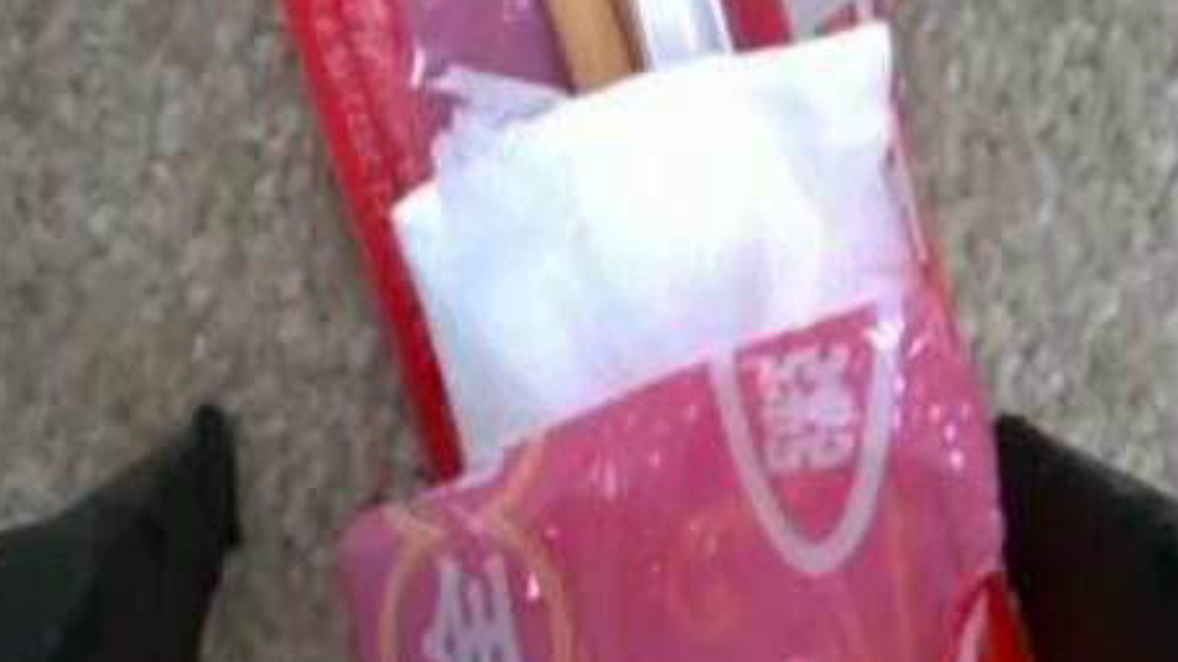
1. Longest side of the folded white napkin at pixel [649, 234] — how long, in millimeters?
I'd put the folded white napkin at pixel [649, 234] at 44 mm.
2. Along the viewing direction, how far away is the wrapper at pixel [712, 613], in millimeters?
That's 107 mm.
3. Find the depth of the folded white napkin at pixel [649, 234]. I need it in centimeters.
11.5 cm from the camera.
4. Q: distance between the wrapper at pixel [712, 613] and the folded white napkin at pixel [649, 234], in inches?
approx 1.1 in
